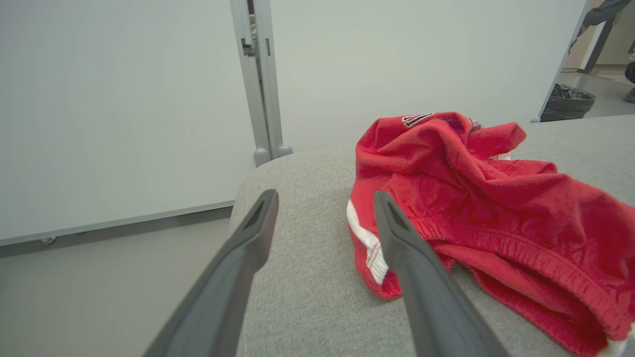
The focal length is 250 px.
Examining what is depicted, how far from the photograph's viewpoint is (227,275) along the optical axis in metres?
0.071

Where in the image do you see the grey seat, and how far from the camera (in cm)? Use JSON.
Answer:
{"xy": [307, 296], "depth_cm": 19.5}

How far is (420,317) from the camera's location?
0.062 m

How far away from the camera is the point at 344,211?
26.4 centimetres

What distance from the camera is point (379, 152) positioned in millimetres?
220

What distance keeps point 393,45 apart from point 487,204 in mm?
580

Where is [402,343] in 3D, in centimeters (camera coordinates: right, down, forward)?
(5.6, 10.8, 15.6)

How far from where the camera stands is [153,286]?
1.938ft

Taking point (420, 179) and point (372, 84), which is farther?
point (372, 84)

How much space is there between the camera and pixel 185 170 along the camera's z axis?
2.142 feet

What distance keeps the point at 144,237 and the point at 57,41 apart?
0.527 metres

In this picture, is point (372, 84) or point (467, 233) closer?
point (467, 233)

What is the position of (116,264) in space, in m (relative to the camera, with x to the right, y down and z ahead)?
(-0.542, 0.235, 0.647)

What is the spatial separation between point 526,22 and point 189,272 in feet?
3.845

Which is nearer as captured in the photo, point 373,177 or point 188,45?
point 373,177

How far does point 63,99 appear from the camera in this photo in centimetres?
49.9

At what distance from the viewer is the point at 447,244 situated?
181 millimetres

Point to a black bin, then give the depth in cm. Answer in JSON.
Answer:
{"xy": [568, 102], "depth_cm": 88.2}

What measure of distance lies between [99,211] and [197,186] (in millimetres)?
269
